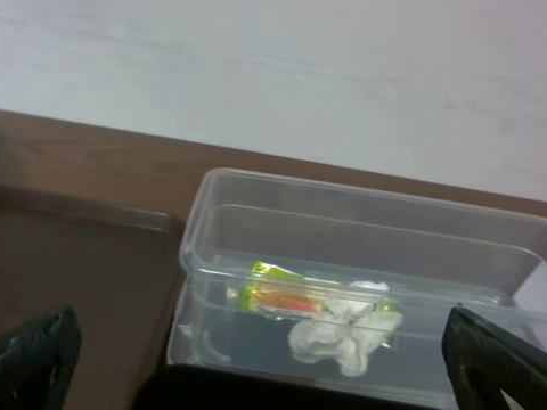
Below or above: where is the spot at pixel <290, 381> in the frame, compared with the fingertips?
Below
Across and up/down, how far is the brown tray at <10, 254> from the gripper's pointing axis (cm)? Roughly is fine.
Left 22 cm / down 11 cm
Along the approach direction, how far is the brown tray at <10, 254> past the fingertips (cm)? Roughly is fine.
21 cm
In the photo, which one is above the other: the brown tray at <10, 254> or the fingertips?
The brown tray at <10, 254>
